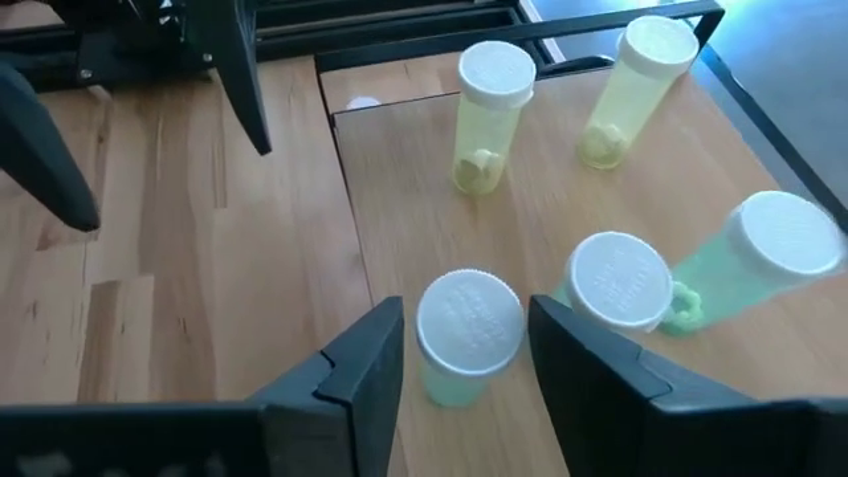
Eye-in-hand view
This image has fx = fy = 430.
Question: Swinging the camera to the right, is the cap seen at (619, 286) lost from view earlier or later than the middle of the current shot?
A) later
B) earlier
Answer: A)

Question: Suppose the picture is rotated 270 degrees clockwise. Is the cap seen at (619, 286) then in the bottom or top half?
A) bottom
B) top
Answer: B)

